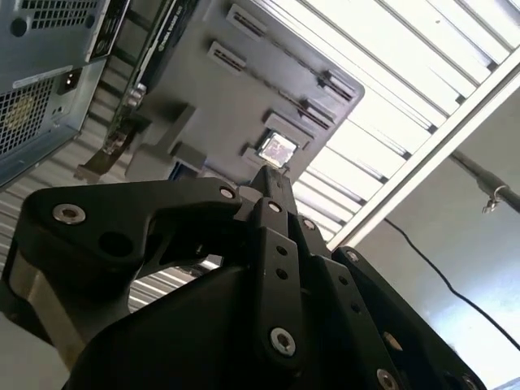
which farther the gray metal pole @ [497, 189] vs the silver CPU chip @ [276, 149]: the gray metal pole
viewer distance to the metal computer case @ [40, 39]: 19.9 cm
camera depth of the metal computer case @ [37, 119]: 28.8 cm
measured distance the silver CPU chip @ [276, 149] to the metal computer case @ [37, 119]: 23.1 cm
